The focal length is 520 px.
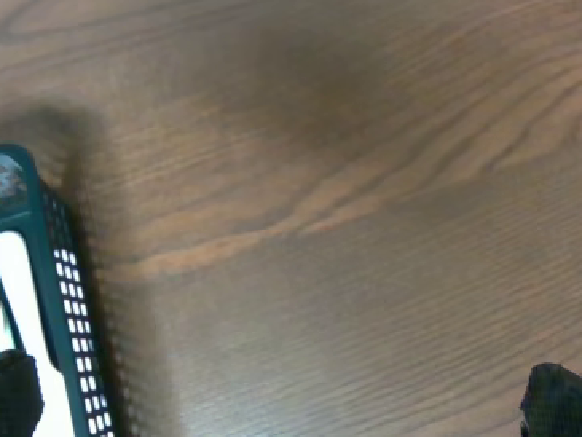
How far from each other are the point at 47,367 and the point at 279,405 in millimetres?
162

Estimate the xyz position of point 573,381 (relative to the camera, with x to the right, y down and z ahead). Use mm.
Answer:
(45, 26, 84)

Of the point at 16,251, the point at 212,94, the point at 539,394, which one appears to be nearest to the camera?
the point at 539,394

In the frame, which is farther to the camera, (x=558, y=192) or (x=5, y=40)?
(x=5, y=40)

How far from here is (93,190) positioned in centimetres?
39.3

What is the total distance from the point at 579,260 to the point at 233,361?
0.255 metres

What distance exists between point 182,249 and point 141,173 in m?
0.069

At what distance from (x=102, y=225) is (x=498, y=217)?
29.3 centimetres

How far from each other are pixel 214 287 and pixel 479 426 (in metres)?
0.203

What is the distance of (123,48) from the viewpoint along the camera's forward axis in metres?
0.420

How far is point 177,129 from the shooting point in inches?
15.85

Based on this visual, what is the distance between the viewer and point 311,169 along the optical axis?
1.287 feet

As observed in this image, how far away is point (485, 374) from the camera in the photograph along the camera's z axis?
357 mm

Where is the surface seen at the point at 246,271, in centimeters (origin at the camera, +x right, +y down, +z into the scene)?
(-3.3, 3.9, 37.6)

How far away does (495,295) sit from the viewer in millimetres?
368

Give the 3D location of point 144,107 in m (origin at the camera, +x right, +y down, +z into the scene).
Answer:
(-0.117, -0.088, 0.408)

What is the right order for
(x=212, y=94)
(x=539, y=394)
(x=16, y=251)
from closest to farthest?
(x=539, y=394) < (x=16, y=251) < (x=212, y=94)

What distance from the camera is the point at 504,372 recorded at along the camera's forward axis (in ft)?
1.170

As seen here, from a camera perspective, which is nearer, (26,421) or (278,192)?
(26,421)

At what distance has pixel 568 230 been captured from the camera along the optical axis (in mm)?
377

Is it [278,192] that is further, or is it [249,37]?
[249,37]

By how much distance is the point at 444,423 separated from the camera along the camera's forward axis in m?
0.351

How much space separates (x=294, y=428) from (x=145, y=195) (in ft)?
0.653
